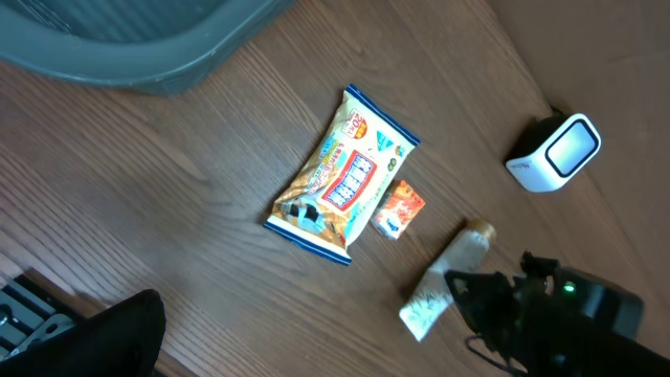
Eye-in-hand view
Let me know the depth of the surface at <575, 65>.
56.1 cm
What is the true 3D distance from the surface at <362, 93> to the surface at <325, 29>?
10.2 cm
Seen from the camera, which is farther off, the surface at <141, 239> or the surface at <362, 93>?
the surface at <362, 93>
